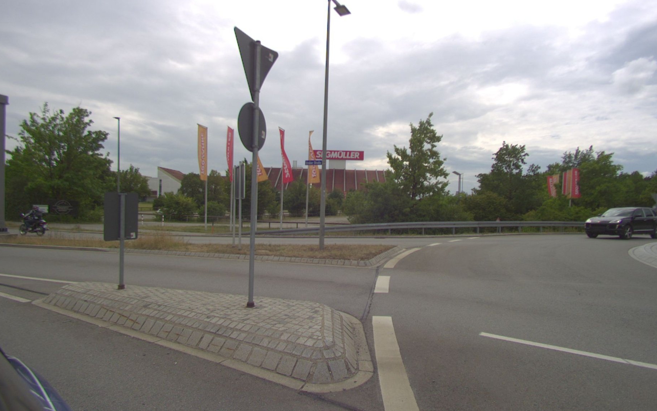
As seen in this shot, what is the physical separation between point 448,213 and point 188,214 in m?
31.0

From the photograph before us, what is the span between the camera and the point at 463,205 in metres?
40.2

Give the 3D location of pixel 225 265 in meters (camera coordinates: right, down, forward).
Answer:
(-2.69, 1.53, 9.32)

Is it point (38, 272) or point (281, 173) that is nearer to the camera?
point (38, 272)

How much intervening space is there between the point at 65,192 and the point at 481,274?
120 ft

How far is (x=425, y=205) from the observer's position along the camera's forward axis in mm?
29977

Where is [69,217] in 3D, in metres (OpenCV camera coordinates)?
(-22.94, 1.07, 31.49)

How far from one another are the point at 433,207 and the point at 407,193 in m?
2.77

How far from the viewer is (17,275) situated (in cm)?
831

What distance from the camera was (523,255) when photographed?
38.7 feet

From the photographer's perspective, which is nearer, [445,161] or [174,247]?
[174,247]

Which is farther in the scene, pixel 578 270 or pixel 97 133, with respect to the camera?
pixel 97 133

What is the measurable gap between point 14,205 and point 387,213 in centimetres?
3225

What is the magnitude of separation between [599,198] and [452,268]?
2018 inches

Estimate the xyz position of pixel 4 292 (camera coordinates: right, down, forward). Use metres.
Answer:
(-6.06, 1.59, 6.61)

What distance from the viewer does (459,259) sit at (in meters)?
10.6

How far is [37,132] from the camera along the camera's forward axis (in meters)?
30.6

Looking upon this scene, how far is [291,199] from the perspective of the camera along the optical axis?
239 feet

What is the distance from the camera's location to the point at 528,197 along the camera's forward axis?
38.0 meters

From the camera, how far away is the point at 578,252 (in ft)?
41.5

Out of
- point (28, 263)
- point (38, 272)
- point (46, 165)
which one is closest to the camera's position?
point (38, 272)

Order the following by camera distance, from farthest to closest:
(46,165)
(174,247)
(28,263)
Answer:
(46,165) → (174,247) → (28,263)

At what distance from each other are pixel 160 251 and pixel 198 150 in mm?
16690
